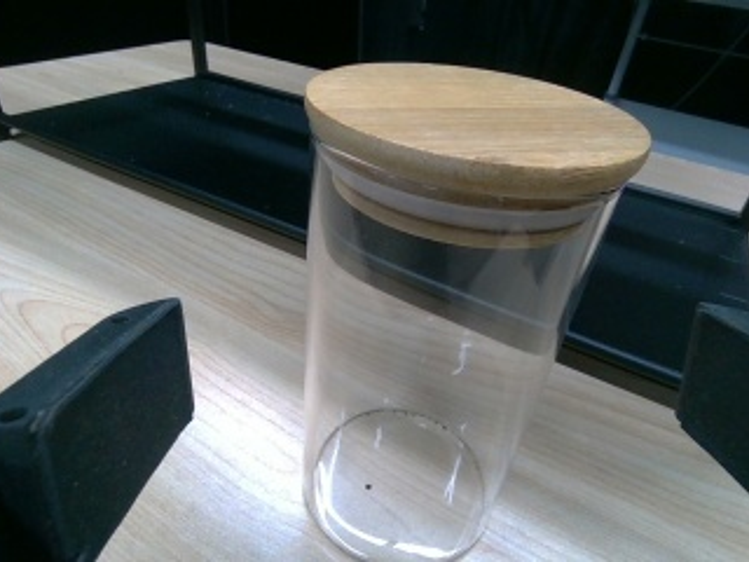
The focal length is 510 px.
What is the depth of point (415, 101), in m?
0.097
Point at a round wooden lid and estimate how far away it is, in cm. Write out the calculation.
Pixel: (497, 136)
Opposite edges: (308, 105), (637, 168)
Size in the image = √((637 − 308)² + (168 − 105)²) = 335 px
Real size ≈ 5.7 cm
Depth = focal length × real size ÷ size in the image = 510 × 5.7 ÷ 335 = 8.7 cm
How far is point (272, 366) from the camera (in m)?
0.211
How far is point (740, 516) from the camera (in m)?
0.175
